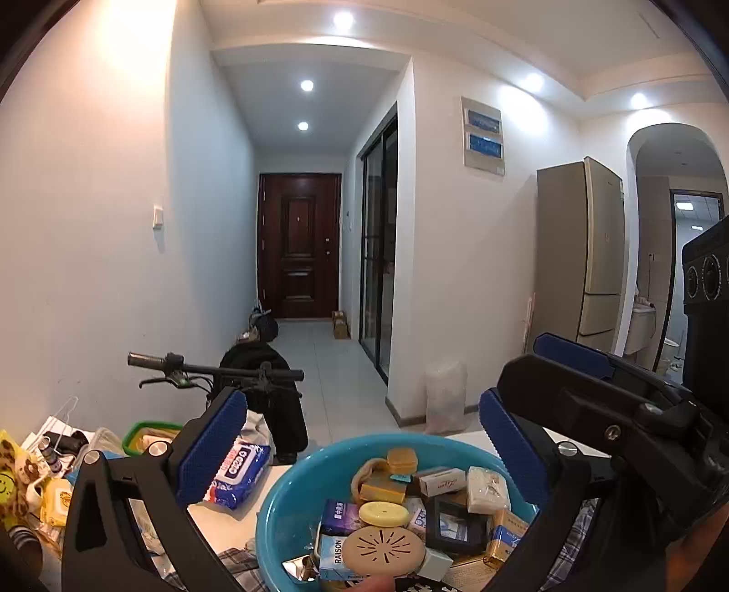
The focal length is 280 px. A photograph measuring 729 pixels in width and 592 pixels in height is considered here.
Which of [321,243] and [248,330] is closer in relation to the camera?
[248,330]

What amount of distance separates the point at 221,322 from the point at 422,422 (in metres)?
1.665

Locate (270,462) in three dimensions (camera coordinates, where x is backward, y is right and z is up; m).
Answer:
(-0.447, -0.175, -0.289)

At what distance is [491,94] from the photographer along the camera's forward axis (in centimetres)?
134.6

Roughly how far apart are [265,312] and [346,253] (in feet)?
4.222

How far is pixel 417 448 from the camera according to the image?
39.8cm

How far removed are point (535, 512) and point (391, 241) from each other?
2160 millimetres

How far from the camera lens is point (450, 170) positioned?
55.76 inches

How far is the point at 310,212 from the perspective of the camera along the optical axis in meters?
3.803

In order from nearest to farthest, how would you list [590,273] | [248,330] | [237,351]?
1. [237,351]
2. [590,273]
3. [248,330]

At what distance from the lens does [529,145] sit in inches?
58.09

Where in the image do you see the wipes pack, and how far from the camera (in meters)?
[237, 469], 0.377 meters

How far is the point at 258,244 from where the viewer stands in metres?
3.730

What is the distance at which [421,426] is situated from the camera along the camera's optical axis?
170.6 cm

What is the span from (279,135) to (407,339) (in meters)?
2.851

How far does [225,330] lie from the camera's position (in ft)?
6.996

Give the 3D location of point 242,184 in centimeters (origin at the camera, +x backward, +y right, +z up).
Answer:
(-257.8, -129.1, 131.3)

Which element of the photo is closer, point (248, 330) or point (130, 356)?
point (130, 356)

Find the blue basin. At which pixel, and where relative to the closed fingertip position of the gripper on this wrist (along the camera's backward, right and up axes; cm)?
[292, 497], offset (-15.9, -9.1, -20.6)

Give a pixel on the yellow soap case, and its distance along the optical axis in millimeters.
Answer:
(402,459), 359 millimeters
